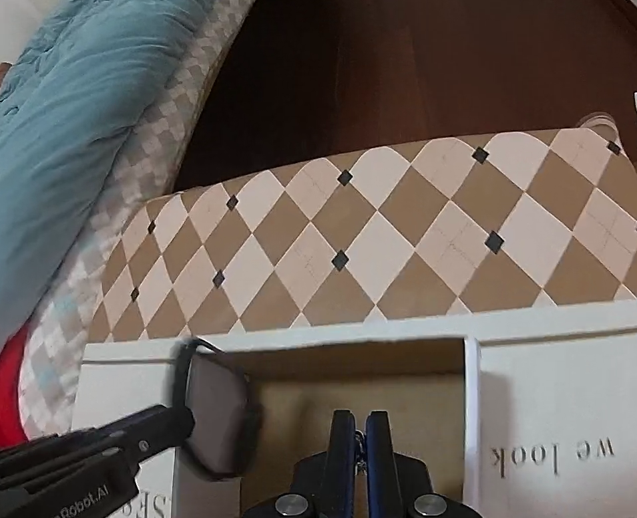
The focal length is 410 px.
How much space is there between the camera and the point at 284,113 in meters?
1.206

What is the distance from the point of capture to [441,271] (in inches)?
11.35

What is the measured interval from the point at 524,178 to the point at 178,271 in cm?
33.3

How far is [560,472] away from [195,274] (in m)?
0.351

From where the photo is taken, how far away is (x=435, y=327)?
27.1cm

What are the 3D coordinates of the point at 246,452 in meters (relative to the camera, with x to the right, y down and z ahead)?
(-0.057, 0.143, 0.281)

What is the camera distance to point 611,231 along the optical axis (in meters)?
0.245

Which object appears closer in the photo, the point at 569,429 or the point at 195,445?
the point at 569,429

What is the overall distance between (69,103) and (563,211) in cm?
59.4

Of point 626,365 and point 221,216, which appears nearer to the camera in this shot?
point 626,365

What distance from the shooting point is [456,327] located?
0.870 feet

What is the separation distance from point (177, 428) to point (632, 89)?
118.8cm

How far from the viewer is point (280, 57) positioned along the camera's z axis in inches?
55.10

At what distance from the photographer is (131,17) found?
0.557 m

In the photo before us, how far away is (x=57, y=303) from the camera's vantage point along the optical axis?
0.447m

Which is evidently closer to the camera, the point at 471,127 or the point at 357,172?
the point at 357,172

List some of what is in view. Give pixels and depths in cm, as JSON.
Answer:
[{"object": "open white cardboard box", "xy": [473, 391], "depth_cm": 17.7}, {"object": "blue duvet", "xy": [95, 63], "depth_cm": 50.4}]

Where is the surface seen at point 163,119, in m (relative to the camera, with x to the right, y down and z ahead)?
(-0.252, -0.229, 0.609)
